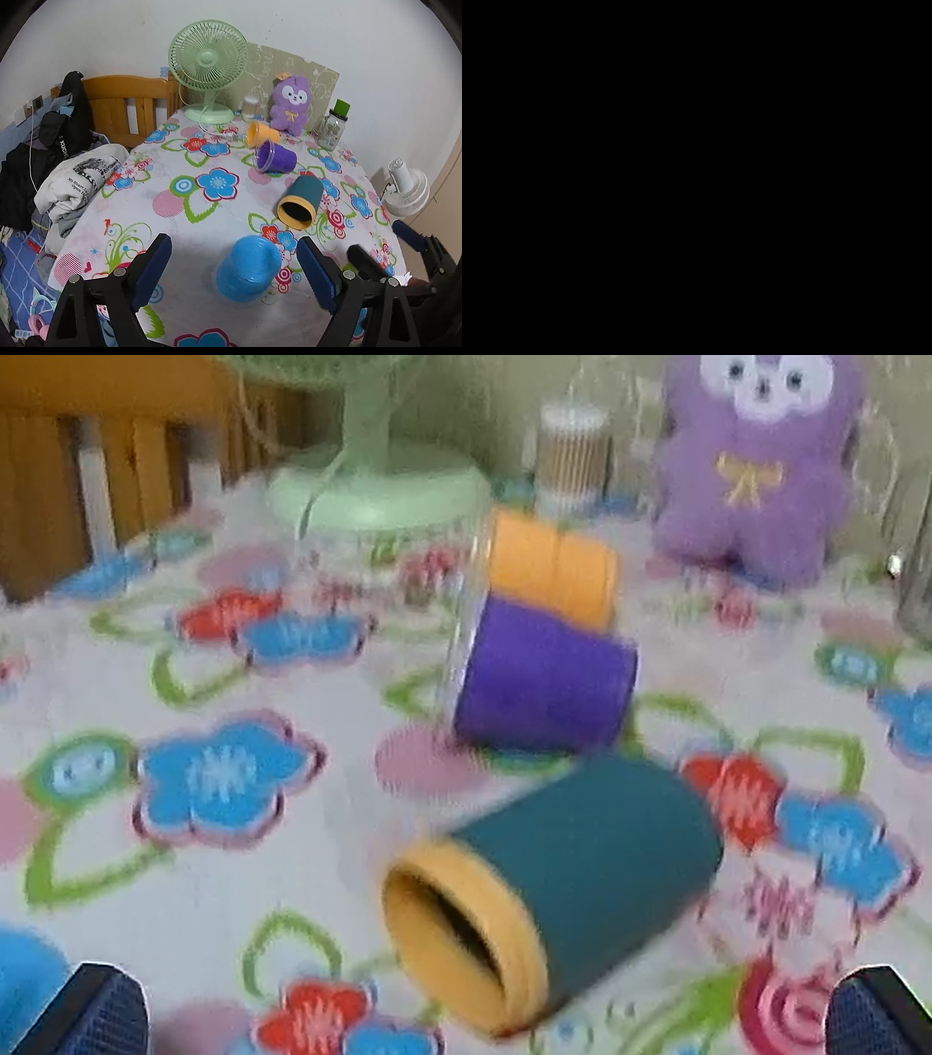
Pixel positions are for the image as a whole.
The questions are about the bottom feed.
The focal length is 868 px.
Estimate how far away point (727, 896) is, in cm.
32.3
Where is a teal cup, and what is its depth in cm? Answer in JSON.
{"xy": [556, 882], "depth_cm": 25.3}
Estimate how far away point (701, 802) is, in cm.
29.3
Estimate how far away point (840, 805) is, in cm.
37.2
